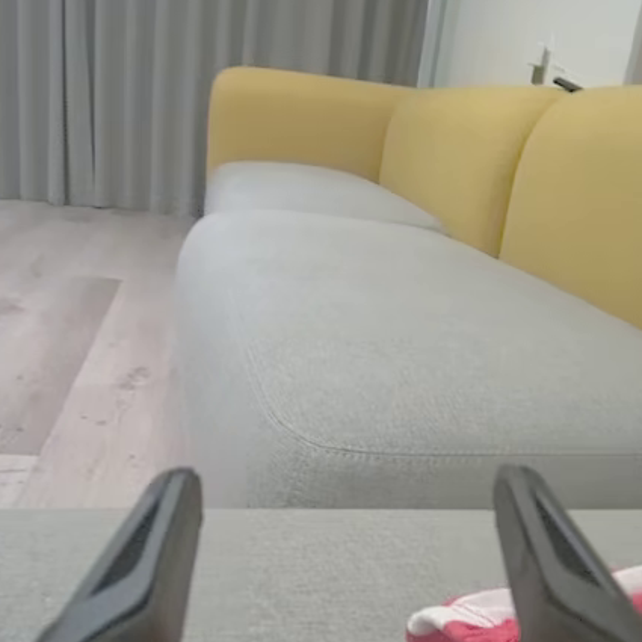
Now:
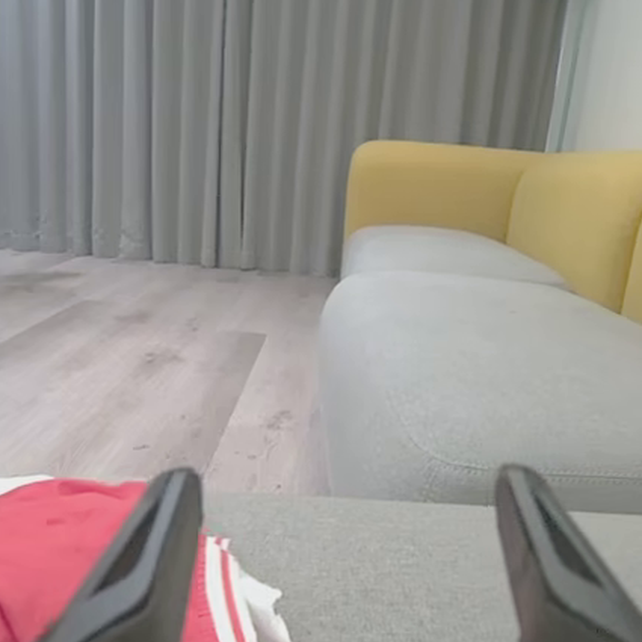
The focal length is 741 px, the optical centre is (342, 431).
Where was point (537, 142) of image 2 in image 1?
[408, 75]
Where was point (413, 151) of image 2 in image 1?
[278, 81]
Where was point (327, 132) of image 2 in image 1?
[185, 57]
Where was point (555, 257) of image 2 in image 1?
[429, 198]
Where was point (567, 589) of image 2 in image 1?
on the gripper
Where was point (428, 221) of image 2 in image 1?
[296, 157]
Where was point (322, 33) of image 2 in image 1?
out of view
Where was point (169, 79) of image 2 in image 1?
out of view
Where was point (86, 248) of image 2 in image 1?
out of view
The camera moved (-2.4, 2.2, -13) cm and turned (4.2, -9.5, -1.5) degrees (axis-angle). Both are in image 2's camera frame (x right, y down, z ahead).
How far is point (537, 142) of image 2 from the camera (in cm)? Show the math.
Same point in image 1: (408, 75)
Lens distortion: small
Corrected for the turn = (408, 75) rotated by (-4.2, 9.5, 1.5) degrees = (539, 134)
Disparity in y = 134 − 142 = -8 px, too small to triangulate
Depth ≈ 355.6 cm
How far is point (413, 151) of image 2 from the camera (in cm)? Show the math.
Same point in image 1: (278, 81)
Lens distortion: small
Corrected for the turn = (278, 81) rotated by (-4.2, 9.5, 1.5) degrees = (409, 145)
Disparity in y = 145 − 151 = -6 px, too small to triangulate
Depth ≈ 287.2 cm
